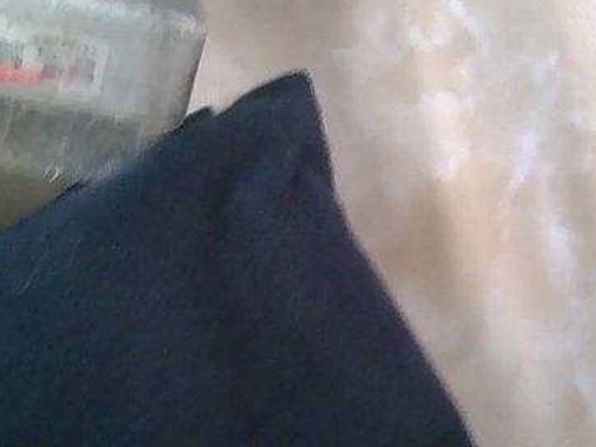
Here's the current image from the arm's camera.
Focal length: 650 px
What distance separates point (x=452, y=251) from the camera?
That's 0.20 meters.
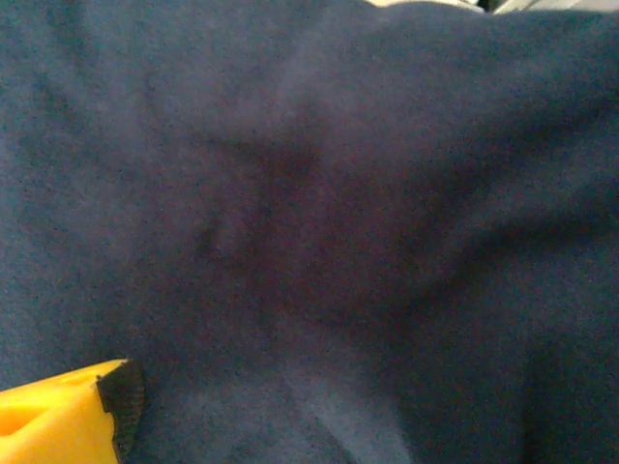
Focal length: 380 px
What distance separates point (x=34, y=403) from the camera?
That's 0.07 meters.
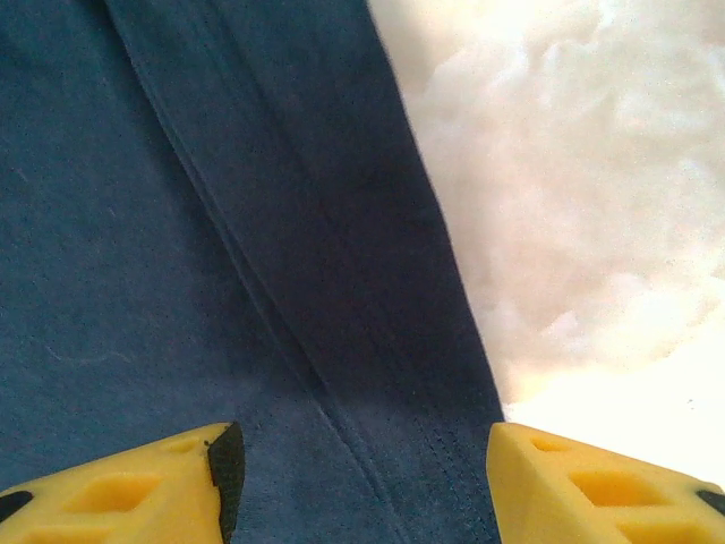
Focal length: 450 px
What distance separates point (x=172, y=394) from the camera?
That's 0.13 meters.
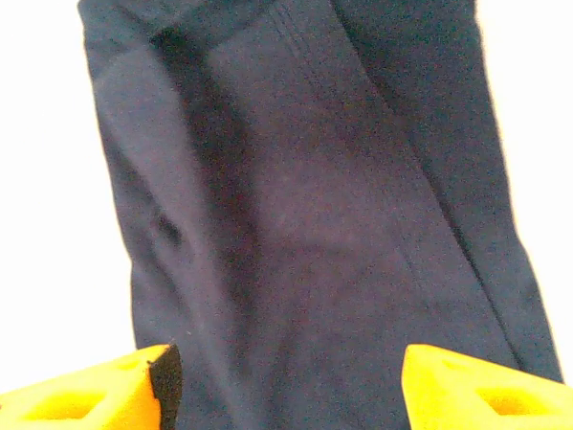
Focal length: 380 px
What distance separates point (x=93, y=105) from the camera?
That's 0.21 meters.
